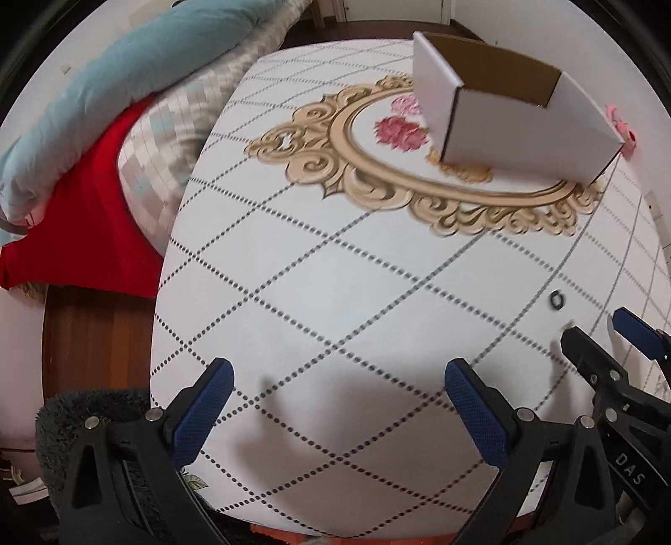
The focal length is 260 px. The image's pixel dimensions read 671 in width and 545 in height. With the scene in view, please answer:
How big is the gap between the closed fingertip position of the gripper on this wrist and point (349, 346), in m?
0.012

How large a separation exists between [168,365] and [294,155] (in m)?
0.188

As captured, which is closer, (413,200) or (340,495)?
(340,495)

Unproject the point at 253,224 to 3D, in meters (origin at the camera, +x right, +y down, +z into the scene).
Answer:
(-0.059, -0.043, 0.172)

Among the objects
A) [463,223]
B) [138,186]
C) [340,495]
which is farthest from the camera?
[138,186]

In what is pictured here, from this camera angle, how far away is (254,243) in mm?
167

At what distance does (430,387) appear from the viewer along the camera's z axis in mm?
127

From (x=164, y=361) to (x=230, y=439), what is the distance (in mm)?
75

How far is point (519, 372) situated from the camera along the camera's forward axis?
4.74 inches

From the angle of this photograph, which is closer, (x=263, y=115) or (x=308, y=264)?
(x=308, y=264)

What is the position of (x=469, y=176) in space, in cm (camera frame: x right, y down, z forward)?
(9.8, -8.1, 16.2)

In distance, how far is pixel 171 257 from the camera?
0.577ft

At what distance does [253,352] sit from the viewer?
14.6 centimetres

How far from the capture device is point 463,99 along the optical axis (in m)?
0.109

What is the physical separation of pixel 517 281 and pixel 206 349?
0.676 ft

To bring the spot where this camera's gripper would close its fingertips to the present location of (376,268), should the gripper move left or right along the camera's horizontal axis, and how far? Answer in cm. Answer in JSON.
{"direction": "right", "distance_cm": 2.3}

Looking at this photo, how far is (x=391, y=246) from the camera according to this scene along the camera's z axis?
0.505 ft

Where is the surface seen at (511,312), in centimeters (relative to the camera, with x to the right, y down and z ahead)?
(10.6, 1.7, 13.2)

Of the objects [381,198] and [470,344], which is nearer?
[470,344]

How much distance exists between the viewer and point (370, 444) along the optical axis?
0.122m

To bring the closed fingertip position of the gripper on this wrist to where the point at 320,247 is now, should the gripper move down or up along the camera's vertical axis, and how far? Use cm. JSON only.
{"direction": "up", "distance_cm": 5.8}

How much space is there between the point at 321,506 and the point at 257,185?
0.228m

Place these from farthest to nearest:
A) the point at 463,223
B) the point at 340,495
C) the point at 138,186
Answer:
the point at 138,186 > the point at 463,223 > the point at 340,495

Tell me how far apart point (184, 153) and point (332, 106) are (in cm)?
17.8

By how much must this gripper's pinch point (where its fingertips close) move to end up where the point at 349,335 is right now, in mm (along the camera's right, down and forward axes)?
(7, -7, 11)

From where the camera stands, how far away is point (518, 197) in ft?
0.499

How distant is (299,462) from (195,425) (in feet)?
0.267
